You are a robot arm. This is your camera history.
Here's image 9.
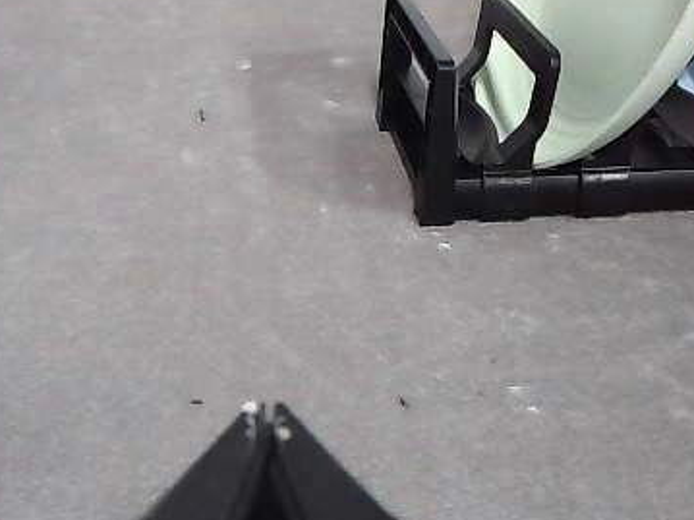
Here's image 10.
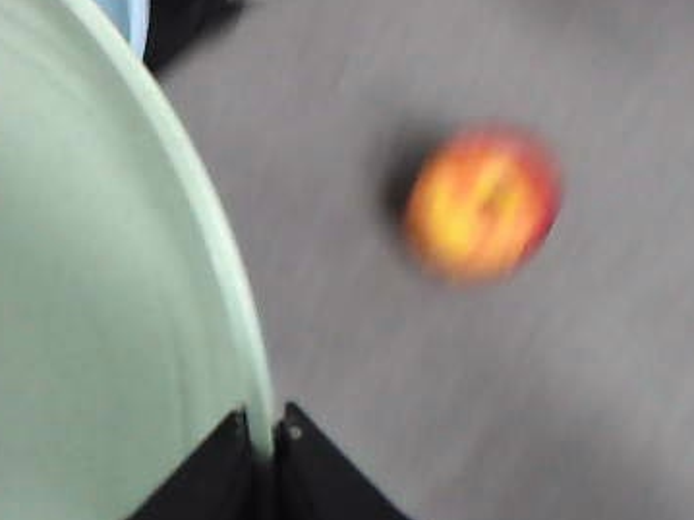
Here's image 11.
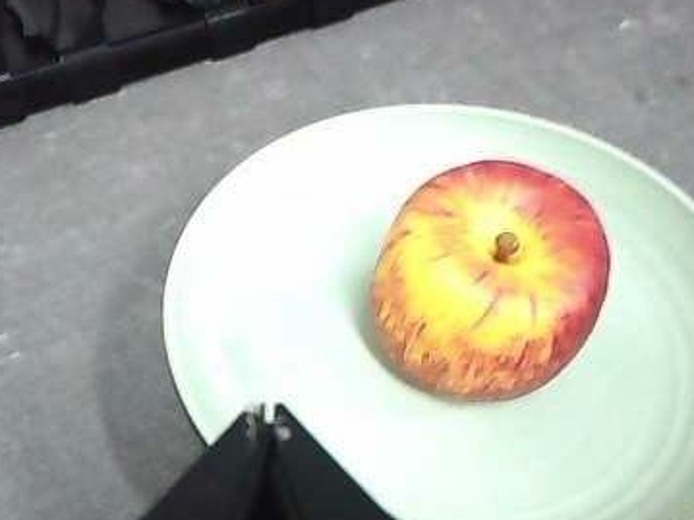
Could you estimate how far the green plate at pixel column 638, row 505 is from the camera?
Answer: Roughly 0.271 m.
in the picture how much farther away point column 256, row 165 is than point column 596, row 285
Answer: Roughly 0.079 m.
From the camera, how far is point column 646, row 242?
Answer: Roughly 0.338 m.
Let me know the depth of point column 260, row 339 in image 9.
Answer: Roughly 0.335 m.
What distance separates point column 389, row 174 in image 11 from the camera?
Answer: Roughly 0.362 m.
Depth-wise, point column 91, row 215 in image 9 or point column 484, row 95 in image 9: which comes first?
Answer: Point column 91, row 215 in image 9.
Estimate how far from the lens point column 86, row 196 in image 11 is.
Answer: Roughly 0.363 m.
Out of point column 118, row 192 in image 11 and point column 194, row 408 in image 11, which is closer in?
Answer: Point column 194, row 408 in image 11.
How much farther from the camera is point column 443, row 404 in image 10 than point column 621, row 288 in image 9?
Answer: 0.075 m.
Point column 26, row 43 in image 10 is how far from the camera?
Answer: Roughly 0.143 m.
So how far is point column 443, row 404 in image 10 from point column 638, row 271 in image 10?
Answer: Roughly 0.135 m.
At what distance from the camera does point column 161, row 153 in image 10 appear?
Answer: Roughly 0.126 m.
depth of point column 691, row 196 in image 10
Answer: Roughly 0.510 m.
